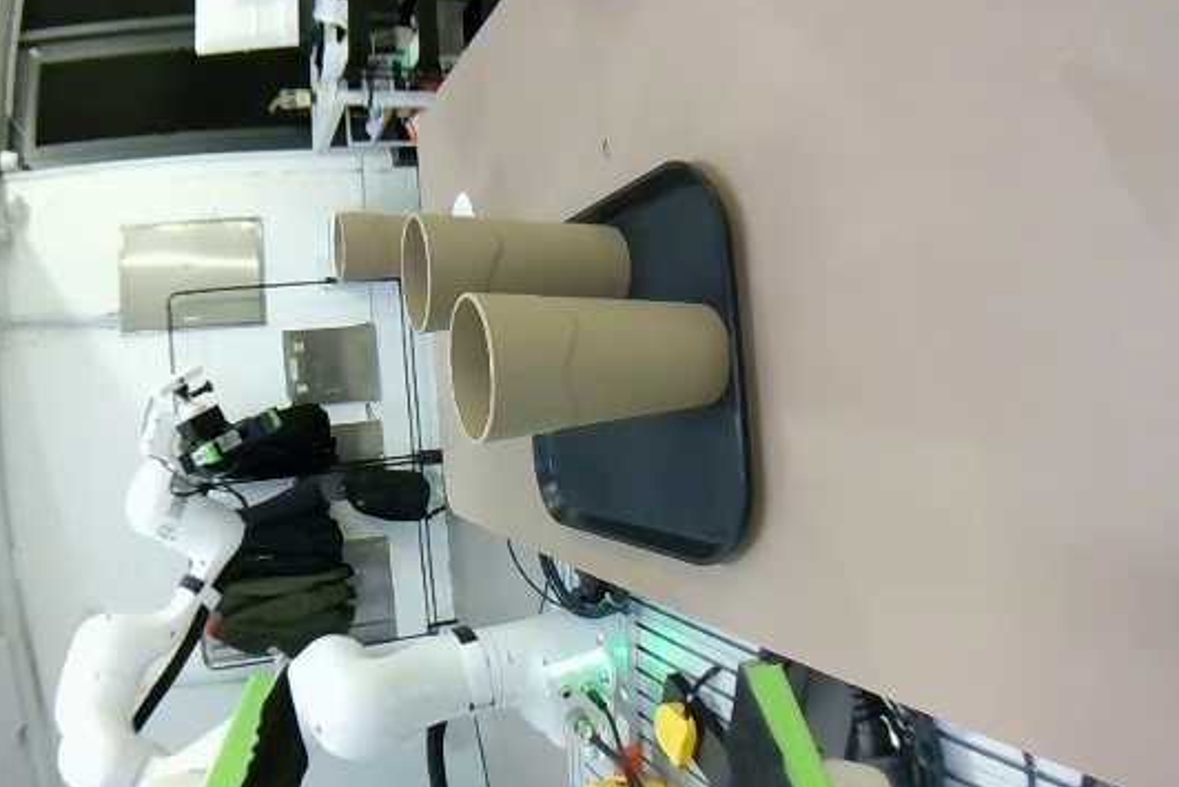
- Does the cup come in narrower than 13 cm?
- yes
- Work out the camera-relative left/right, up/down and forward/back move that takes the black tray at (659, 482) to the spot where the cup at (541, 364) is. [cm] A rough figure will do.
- 10 cm left, 7 cm up and 16 cm back
